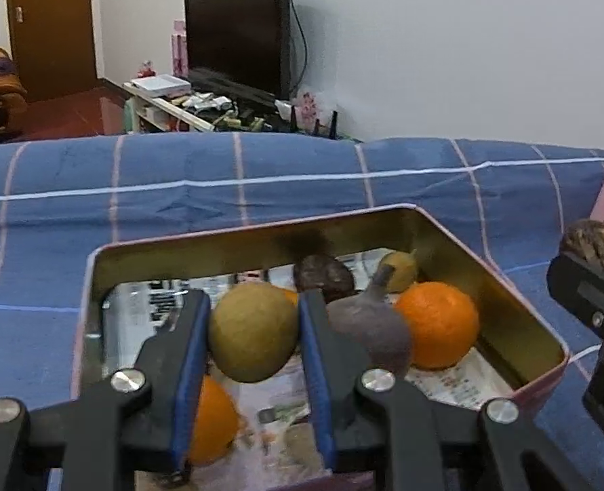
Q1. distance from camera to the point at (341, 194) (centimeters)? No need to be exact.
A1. 29

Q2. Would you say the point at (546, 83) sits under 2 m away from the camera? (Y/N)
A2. Y

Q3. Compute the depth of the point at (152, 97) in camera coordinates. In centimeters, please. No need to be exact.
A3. 183

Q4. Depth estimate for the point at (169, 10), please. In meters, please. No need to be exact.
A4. 2.24

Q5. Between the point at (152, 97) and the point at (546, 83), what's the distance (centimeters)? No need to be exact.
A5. 170

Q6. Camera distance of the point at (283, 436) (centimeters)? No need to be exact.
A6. 17

